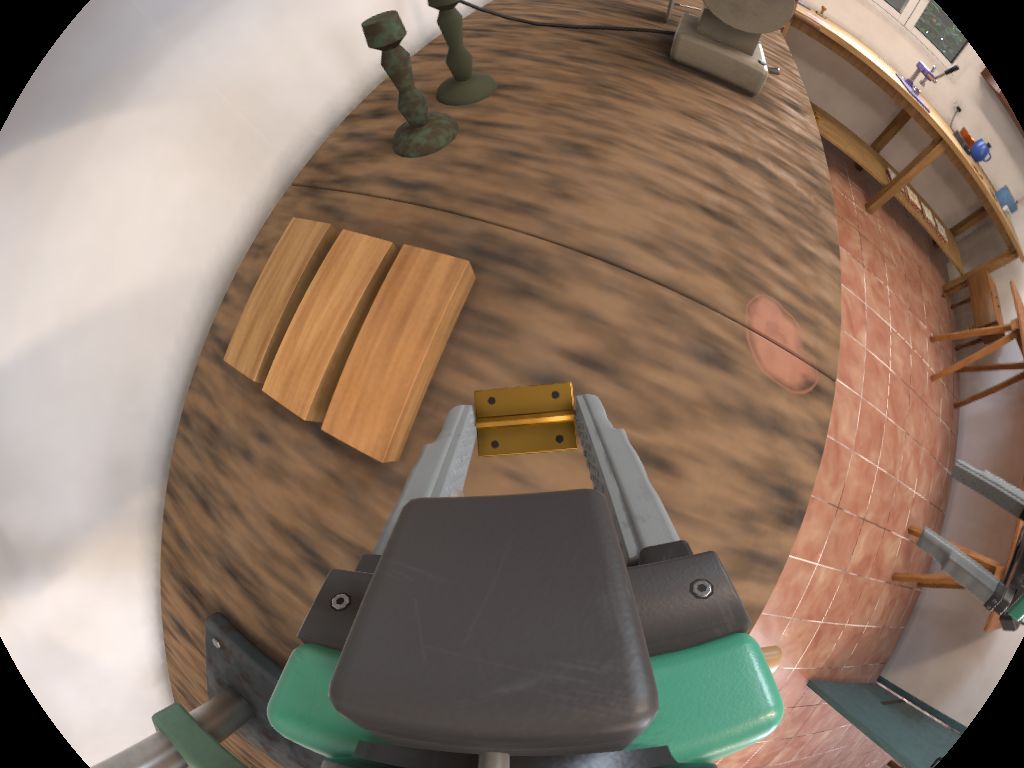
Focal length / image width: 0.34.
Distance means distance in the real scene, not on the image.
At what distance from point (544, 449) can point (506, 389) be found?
0.116 ft

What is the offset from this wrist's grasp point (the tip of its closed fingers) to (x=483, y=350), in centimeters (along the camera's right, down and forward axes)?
(-2.8, -4.1, 9.5)

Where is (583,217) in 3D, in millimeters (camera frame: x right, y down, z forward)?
(63, -147, 276)

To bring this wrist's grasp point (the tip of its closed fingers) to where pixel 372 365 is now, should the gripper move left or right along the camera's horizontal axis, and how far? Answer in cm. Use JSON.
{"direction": "left", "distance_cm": 10.8}

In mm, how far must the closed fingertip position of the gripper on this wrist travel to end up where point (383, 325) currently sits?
139

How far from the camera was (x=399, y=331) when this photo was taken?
0.785 ft

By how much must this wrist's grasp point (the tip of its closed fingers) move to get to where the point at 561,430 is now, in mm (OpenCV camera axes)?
(18, 7, -1)

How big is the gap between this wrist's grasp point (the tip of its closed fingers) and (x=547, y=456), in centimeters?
8.9

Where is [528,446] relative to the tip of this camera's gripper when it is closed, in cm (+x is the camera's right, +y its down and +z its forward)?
(0.2, 1.5, -0.1)

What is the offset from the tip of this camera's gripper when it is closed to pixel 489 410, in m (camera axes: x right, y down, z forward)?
(-0.018, -0.002, 0.004)

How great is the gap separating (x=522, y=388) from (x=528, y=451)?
0.103 feet

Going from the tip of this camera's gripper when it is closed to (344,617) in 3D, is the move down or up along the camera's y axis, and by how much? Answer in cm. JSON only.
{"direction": "down", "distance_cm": 2.8}

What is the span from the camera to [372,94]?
1.122 ft

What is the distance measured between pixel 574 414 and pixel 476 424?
4.8 centimetres

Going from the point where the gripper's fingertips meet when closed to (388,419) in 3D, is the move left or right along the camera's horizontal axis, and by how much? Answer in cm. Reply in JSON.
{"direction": "left", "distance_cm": 9.3}

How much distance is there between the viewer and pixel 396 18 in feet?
0.514

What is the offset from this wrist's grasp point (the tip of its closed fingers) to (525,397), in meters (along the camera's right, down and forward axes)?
(0.000, -0.009, 0.004)

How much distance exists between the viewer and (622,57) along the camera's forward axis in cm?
32.2

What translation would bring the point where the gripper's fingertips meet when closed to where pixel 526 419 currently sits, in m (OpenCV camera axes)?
(0.001, 0.002, -0.002)

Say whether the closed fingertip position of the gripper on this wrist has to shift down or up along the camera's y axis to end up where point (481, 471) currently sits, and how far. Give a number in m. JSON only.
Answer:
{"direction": "down", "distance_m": 0.049}
